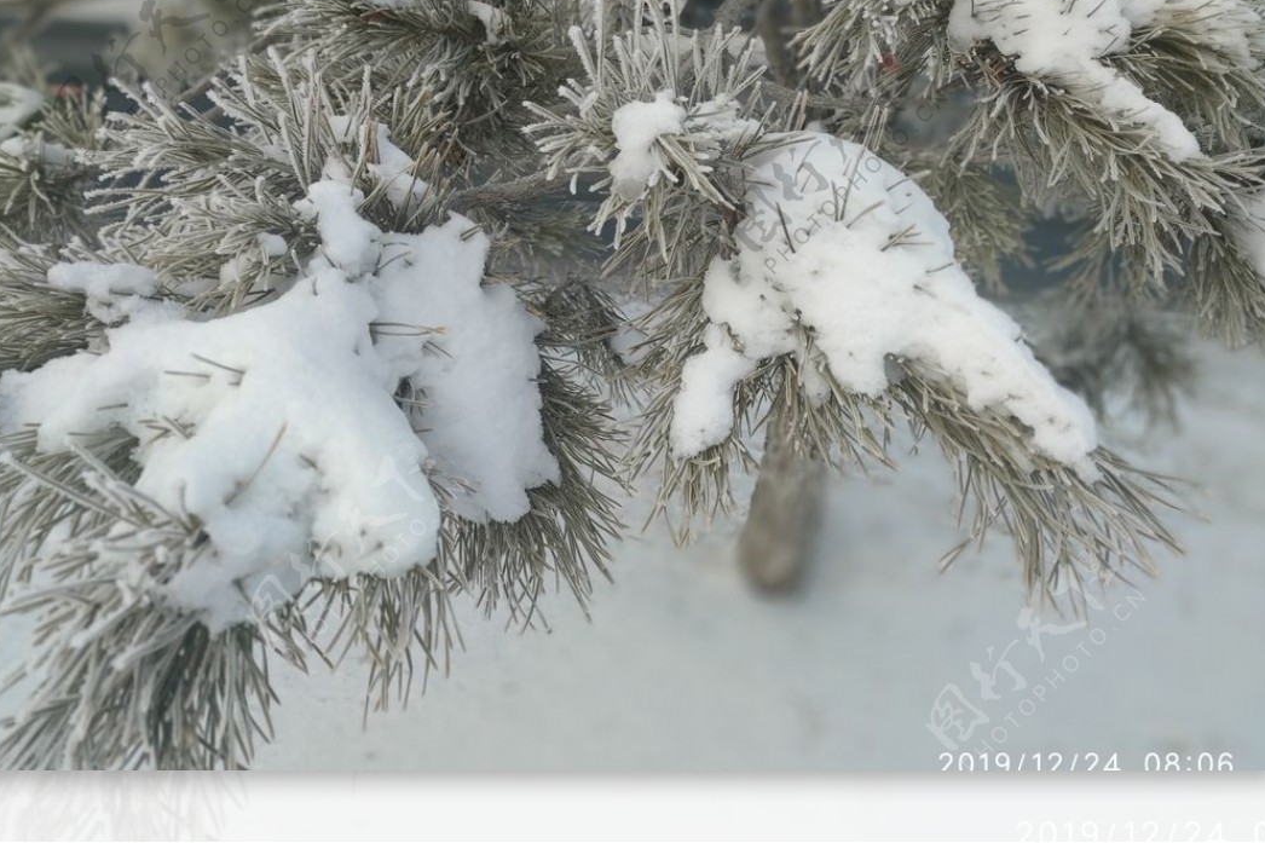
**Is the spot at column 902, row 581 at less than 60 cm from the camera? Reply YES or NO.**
NO

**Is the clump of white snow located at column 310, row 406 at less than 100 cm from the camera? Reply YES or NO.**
YES

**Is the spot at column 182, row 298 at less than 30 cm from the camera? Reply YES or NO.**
NO

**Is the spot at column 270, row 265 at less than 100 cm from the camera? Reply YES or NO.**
YES

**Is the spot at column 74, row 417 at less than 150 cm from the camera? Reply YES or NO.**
YES

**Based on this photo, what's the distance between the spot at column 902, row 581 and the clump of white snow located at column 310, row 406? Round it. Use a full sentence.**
The spot at column 902, row 581 and the clump of white snow located at column 310, row 406 are 30 in apart.

